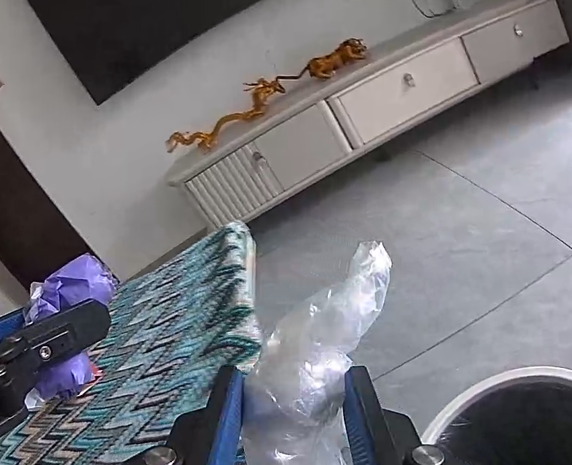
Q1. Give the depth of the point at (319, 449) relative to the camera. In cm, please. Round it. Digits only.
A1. 11

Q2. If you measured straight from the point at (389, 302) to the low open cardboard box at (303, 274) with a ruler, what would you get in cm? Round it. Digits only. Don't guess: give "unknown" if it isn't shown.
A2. unknown

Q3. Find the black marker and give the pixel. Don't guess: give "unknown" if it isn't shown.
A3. unknown

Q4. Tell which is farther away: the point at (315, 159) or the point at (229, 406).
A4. point at (315, 159)

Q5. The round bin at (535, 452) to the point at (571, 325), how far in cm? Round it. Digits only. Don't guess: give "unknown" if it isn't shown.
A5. 35

